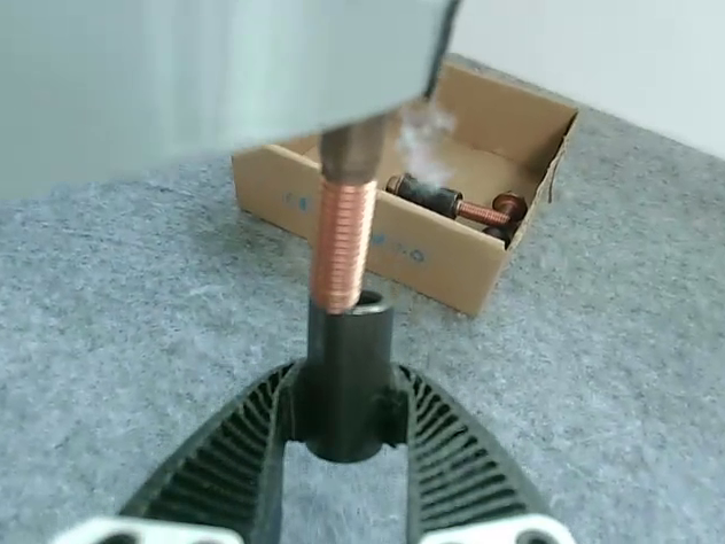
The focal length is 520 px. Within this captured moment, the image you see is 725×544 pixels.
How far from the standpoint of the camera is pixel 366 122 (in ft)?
0.257

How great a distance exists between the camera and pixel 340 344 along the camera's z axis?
100 mm

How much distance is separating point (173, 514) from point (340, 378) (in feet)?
0.124

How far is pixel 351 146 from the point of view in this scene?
0.081 m

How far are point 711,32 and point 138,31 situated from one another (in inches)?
16.83

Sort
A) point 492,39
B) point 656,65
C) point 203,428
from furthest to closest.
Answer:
1. point 492,39
2. point 656,65
3. point 203,428

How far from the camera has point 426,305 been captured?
0.870 ft

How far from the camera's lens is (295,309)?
25.8cm

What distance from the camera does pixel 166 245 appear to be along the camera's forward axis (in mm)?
281

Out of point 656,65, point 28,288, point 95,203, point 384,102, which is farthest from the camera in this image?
point 656,65

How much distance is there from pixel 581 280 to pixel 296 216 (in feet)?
0.530

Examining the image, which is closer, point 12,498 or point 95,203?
point 12,498

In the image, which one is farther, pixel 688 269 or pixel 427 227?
pixel 688 269

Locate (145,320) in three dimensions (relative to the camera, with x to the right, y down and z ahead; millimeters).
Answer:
(-102, 23, 246)

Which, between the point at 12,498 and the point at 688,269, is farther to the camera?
the point at 688,269

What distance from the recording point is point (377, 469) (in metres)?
0.205

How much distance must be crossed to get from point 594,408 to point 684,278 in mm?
118

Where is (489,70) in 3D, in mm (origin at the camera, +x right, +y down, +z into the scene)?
(112, -177, 455)

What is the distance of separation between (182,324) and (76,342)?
45mm

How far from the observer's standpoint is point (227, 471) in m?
0.088

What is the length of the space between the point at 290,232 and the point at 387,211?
0.075 meters

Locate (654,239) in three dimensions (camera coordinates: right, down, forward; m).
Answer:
(0.181, -0.020, 0.317)

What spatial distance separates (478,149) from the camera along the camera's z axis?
1.166ft
